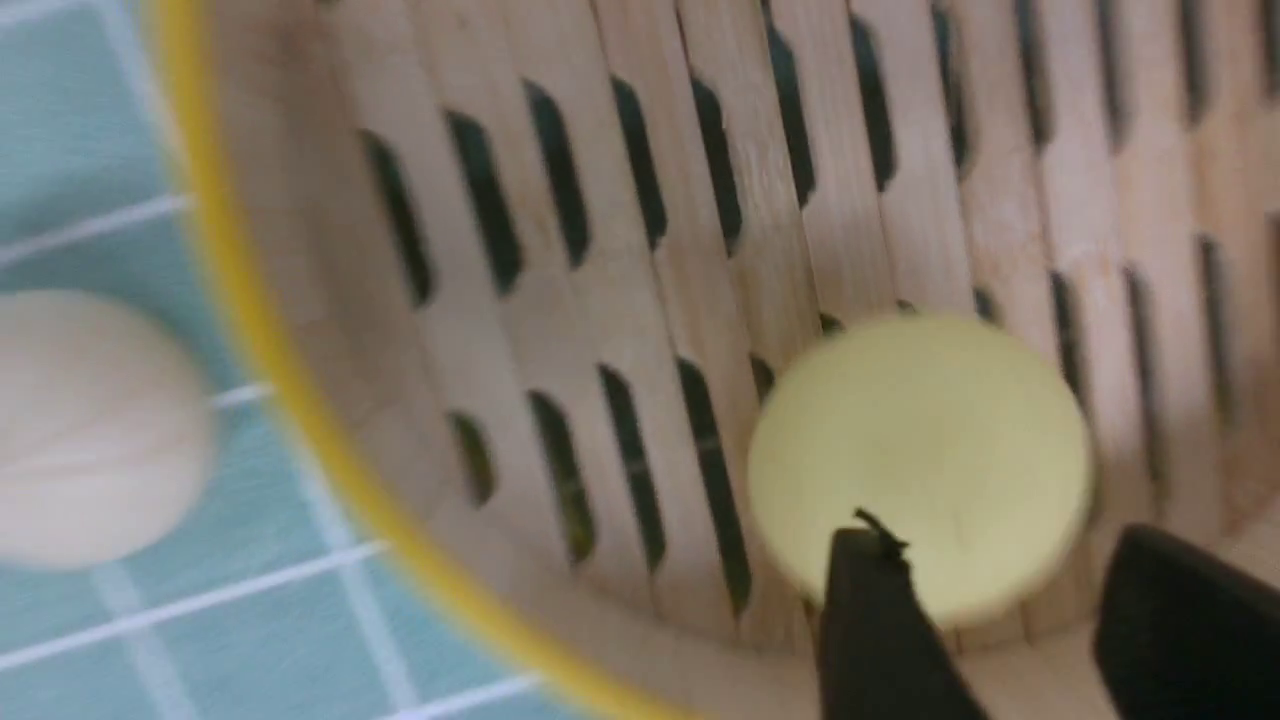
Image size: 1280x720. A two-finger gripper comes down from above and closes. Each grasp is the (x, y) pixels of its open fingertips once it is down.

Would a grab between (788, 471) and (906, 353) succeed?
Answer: No

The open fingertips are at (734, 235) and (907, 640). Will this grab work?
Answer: Yes

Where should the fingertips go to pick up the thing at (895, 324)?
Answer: [[740, 578], [993, 265]]

